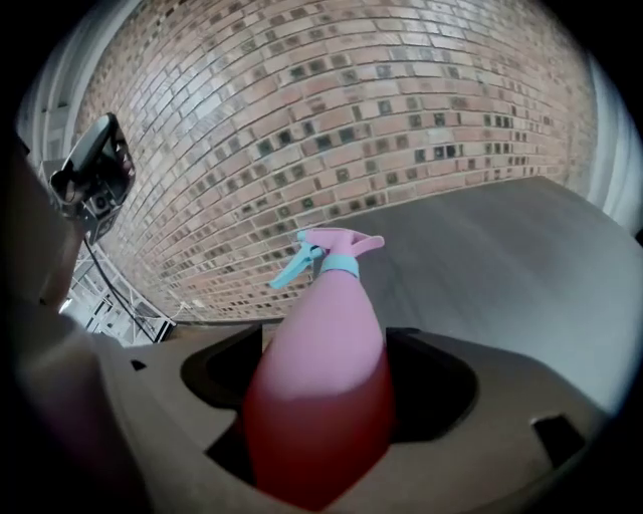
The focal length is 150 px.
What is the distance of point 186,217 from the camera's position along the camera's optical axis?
583 mm

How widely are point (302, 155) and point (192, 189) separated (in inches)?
19.56

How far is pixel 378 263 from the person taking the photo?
284 millimetres

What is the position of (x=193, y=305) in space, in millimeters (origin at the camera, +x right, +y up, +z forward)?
(-1170, -469, 1102)

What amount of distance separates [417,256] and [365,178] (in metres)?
0.353

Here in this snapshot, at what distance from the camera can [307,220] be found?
59.2cm

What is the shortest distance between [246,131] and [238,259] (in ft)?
1.924

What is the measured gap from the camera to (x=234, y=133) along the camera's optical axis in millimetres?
389

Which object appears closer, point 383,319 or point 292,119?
point 383,319

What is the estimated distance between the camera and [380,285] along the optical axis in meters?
0.245

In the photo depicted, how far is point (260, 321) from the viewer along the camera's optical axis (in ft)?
3.679

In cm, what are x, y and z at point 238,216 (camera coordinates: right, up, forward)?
(-35.0, 16.2, 58.5)

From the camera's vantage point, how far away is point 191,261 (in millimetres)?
763

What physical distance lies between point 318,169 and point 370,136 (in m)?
0.201

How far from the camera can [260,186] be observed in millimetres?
510

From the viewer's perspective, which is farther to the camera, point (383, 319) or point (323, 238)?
point (383, 319)

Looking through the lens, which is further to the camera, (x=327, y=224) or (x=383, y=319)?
(x=327, y=224)

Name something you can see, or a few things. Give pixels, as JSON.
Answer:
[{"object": "pink spray bottle", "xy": [327, 332]}]
